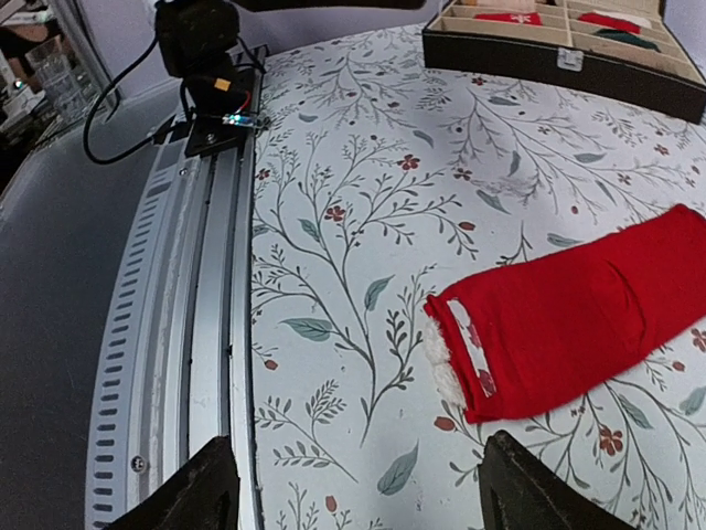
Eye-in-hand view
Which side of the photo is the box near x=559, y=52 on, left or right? Right.
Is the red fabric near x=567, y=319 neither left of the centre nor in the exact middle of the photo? Yes.
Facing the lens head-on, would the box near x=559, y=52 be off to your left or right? Left.
